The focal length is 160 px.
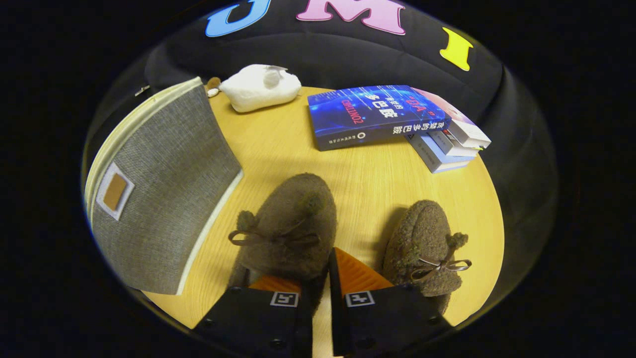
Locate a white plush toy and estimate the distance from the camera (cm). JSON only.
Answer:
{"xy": [261, 87], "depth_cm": 26.2}

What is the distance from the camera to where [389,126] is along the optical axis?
234 millimetres

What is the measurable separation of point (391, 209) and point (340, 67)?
1.782 ft

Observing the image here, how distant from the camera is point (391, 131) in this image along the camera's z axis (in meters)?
0.244

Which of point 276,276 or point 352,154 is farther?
point 352,154

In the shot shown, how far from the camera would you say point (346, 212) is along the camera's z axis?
21.1 cm

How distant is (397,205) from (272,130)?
0.276 metres

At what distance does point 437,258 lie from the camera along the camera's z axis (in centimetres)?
10.2

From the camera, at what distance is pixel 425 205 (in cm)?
15.4

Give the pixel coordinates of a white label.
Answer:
[121, 178]

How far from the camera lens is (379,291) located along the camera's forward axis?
0.064 m

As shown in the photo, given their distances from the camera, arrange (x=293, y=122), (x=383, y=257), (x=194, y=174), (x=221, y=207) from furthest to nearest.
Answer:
(x=293, y=122), (x=221, y=207), (x=383, y=257), (x=194, y=174)

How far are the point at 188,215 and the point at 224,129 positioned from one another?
252mm

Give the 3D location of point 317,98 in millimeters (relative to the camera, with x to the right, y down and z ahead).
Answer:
(-10, -214, 306)

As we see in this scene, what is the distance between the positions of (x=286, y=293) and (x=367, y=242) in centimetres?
14.6

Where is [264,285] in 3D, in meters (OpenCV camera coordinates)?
(-0.036, 0.071, 0.078)

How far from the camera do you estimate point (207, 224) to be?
17.3cm

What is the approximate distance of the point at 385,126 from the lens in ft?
0.766

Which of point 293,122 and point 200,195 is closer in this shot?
point 200,195
